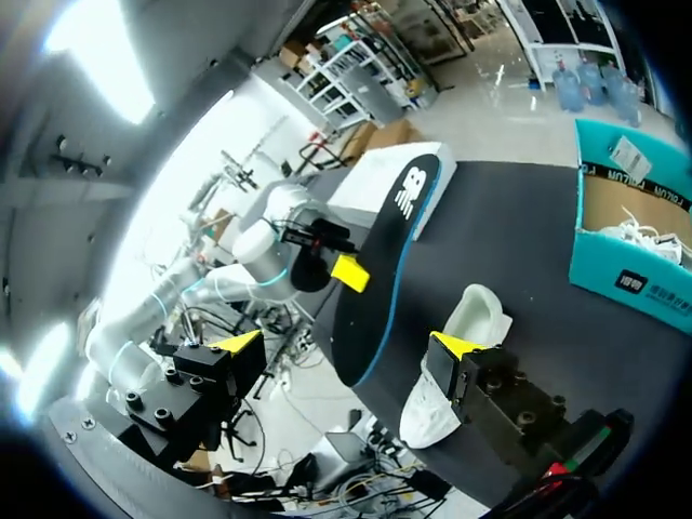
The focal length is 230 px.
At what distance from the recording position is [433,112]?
8.375 feet

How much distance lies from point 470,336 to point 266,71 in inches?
222.65

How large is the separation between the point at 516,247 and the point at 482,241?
8.2 centimetres

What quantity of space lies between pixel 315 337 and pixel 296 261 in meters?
0.413

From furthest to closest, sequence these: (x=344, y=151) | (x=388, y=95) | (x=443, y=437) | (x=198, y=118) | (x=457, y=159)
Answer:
(x=198, y=118), (x=388, y=95), (x=344, y=151), (x=457, y=159), (x=443, y=437)

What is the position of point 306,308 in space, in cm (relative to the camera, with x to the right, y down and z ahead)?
(-14.1, 18.3, 75.8)

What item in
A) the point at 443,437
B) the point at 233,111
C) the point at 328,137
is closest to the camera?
the point at 443,437

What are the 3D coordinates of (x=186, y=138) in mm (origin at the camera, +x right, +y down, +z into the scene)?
(-3169, -2278, 3242)

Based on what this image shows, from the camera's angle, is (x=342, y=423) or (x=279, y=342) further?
(x=279, y=342)

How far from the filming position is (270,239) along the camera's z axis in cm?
41.9

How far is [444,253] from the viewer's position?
50.0 centimetres

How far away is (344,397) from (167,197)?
4641 mm

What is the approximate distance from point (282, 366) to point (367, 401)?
1.726 meters

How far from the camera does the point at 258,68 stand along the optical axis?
11.441 feet

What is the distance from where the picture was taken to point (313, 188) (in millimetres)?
1391

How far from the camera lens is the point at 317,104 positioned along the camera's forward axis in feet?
14.286

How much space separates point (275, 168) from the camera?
386.5cm

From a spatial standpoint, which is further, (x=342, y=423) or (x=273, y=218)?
(x=342, y=423)

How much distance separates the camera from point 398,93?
285.3cm

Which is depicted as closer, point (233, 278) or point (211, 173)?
point (233, 278)

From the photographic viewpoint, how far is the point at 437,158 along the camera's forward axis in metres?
0.201

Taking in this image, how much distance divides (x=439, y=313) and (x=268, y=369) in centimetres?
200.1

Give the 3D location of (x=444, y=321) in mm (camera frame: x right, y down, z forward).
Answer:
(193, 133, 414)
